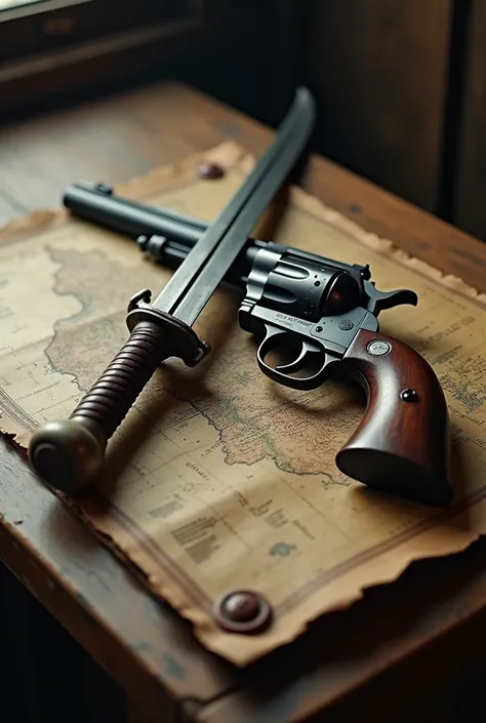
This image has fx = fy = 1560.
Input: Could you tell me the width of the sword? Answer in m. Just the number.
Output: 0.051
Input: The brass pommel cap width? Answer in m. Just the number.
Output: 0.040
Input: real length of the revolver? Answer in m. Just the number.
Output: 0.278
